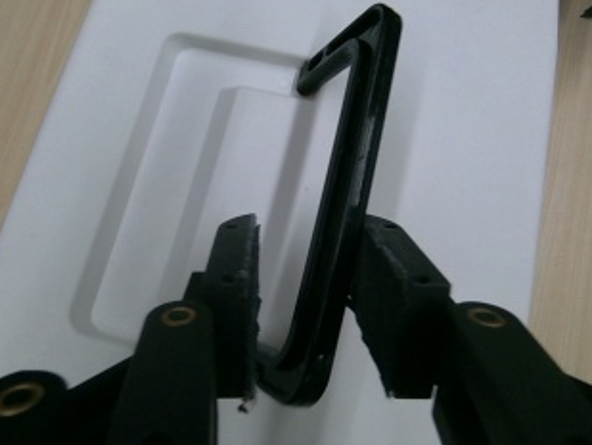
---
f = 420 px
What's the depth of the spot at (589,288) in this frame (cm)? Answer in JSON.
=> {"value_cm": 28.4}
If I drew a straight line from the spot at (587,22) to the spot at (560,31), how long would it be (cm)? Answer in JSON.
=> {"value_cm": 2.2}
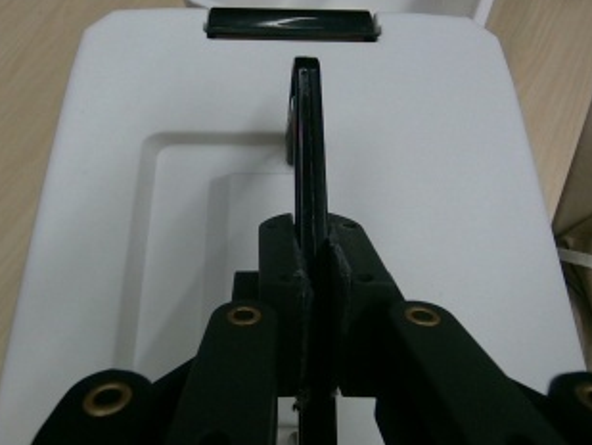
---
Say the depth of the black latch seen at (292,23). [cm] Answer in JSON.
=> {"value_cm": 17.2}
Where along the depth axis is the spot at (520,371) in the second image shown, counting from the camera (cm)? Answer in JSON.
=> {"value_cm": 13.4}
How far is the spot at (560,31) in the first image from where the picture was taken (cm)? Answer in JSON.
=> {"value_cm": 32.5}
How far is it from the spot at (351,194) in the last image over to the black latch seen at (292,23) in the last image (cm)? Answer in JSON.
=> {"value_cm": 7.6}
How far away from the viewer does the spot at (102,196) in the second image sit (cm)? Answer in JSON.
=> {"value_cm": 14.9}
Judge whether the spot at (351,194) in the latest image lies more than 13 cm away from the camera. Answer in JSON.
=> {"value": true}
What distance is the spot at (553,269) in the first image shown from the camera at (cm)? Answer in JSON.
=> {"value_cm": 28.5}
